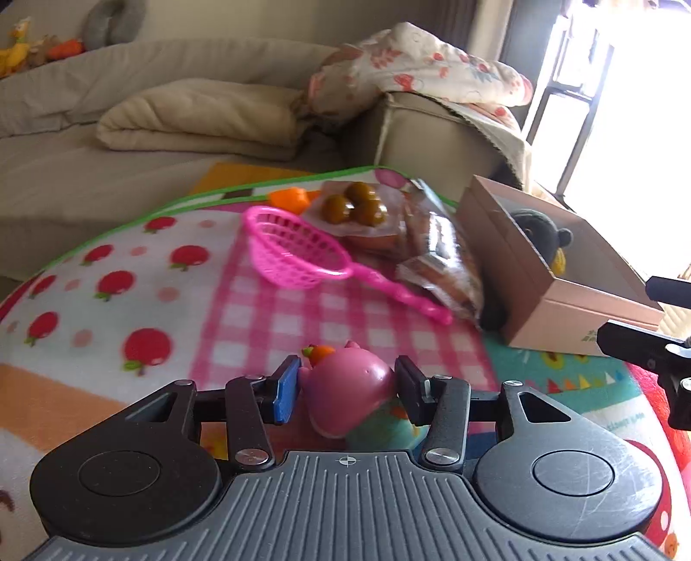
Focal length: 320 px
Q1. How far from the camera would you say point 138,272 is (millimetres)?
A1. 194 millimetres

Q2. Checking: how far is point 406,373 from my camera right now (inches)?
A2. 4.7 inches

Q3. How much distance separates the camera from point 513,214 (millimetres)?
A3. 292 millimetres

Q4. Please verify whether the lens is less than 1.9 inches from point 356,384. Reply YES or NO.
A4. NO

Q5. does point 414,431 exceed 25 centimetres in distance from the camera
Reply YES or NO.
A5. NO

